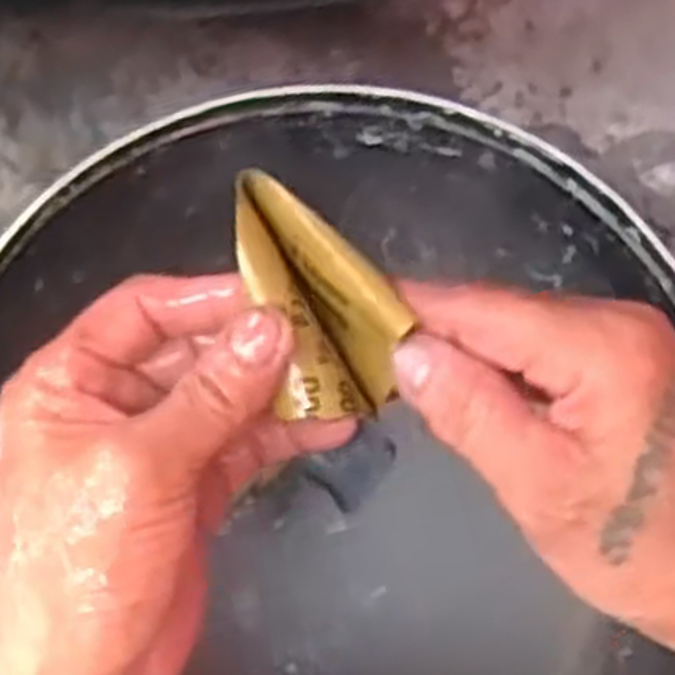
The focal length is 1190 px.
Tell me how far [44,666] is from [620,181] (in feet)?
2.172

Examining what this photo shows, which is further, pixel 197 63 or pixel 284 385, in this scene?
pixel 197 63

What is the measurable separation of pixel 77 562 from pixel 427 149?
0.256 m

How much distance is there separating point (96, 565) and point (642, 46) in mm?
728

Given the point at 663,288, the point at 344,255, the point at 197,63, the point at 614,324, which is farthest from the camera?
the point at 197,63

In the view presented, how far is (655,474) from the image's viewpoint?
0.313 meters

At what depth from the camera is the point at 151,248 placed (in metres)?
0.507

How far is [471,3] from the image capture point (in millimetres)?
933

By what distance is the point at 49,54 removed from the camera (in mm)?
884

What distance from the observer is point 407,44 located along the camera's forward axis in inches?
35.57

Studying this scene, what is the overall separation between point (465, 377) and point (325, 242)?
0.194 feet

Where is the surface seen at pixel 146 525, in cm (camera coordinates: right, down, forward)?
(-5.1, 5.0, 32.0)

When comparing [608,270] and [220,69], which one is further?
[220,69]

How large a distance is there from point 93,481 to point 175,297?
6.6 cm

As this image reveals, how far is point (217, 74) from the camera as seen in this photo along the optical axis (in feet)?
2.931

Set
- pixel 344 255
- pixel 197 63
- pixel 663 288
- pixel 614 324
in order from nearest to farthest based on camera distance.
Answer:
pixel 614 324, pixel 344 255, pixel 663 288, pixel 197 63

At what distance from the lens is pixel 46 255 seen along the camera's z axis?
493 mm

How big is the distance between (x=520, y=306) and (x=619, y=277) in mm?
173

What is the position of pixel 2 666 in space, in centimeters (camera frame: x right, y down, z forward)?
(-8.8, 8.6, 31.2)

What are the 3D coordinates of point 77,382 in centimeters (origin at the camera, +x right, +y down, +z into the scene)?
(-7.6, 1.3, 34.9)

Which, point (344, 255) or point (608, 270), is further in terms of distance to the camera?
point (608, 270)

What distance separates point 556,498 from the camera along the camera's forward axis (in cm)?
32.5

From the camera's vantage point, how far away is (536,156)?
18.98 inches
